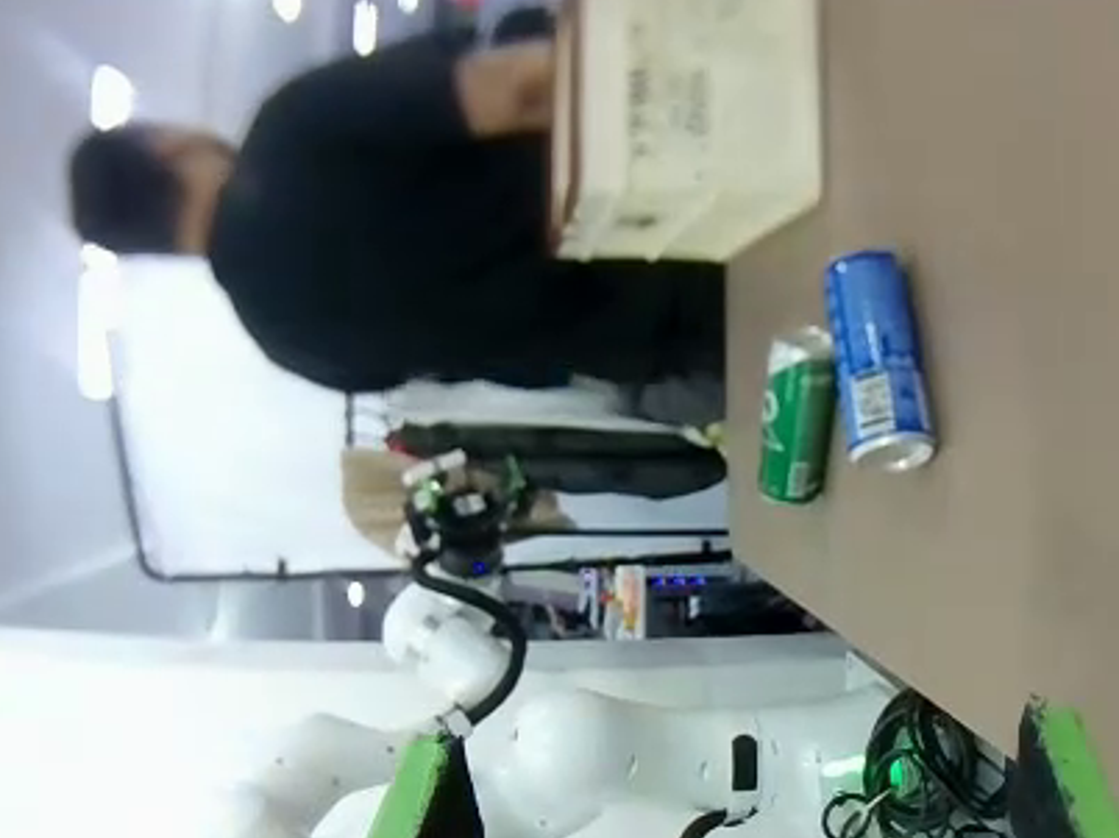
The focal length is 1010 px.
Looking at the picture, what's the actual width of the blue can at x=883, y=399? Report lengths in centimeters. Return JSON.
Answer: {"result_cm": 5.0}
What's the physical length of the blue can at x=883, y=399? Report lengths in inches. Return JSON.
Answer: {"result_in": 5.3}
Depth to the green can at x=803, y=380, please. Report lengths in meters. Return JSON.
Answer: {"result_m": 0.768}
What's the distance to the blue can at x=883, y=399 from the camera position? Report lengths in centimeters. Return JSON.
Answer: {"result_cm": 57.9}
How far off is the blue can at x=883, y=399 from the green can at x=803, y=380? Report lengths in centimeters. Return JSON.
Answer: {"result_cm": 19.2}
